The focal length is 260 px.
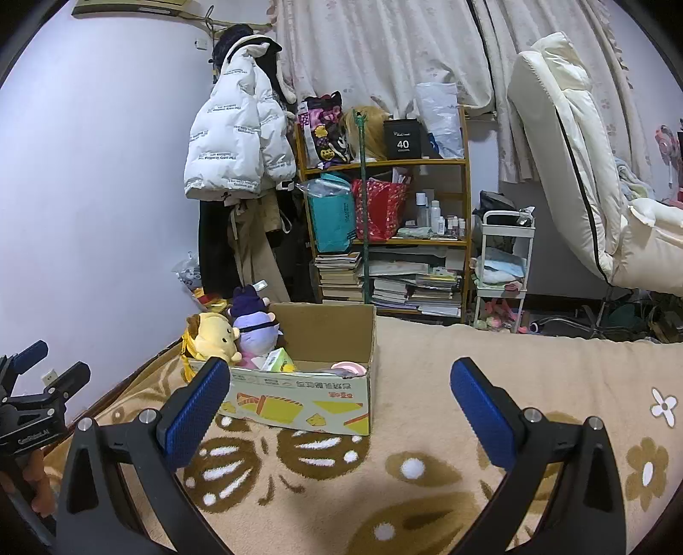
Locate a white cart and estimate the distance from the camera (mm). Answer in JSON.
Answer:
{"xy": [503, 265], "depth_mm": 856}

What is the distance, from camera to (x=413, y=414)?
1.026ft

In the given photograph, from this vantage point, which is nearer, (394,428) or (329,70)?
(394,428)

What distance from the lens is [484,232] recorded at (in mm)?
773

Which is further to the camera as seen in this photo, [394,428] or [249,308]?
[249,308]

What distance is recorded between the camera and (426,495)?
20.4 centimetres

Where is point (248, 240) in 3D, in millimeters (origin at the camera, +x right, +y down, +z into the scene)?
(-417, -194, 1131)

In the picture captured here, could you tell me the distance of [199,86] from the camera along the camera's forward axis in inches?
40.28

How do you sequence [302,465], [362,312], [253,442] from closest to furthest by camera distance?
[302,465] → [253,442] → [362,312]

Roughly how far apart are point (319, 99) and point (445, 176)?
670 millimetres

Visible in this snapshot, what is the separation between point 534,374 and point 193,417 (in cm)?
45.4

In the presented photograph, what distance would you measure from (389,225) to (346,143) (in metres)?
0.409

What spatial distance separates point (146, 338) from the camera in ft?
3.300

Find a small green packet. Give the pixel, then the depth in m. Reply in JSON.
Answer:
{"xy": [277, 361], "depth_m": 0.326}

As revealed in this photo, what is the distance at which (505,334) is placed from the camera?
435 mm

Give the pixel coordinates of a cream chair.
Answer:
[589, 183]

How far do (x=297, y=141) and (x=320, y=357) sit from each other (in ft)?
3.074

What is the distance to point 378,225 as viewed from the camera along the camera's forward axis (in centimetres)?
105.3

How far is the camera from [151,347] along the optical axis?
1033 mm

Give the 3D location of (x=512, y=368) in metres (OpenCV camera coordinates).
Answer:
(0.281, 0.139, 0.349)
